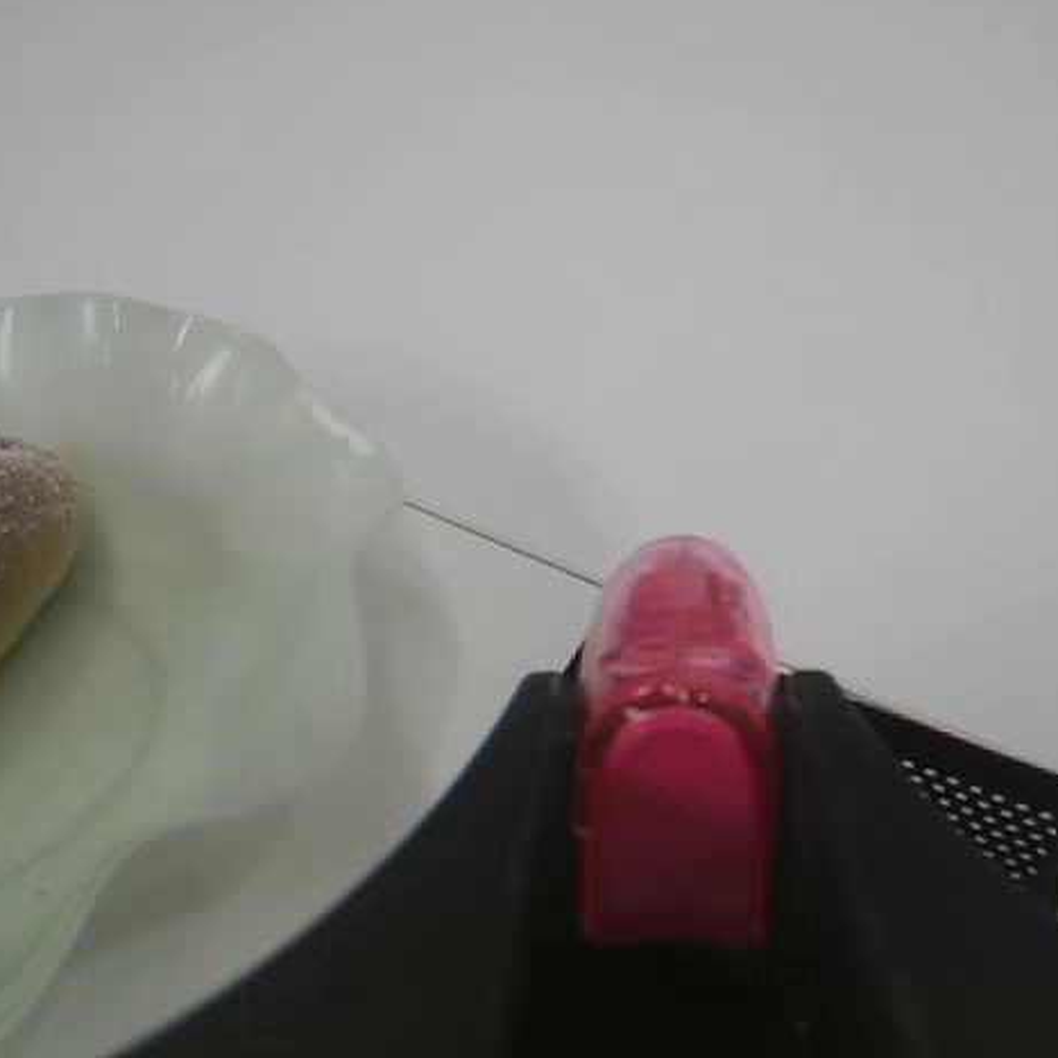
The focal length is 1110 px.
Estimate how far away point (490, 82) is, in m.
0.551
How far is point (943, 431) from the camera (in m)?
0.365
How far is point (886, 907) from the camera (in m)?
0.075
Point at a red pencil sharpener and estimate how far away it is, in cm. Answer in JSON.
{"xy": [676, 753], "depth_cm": 10.0}
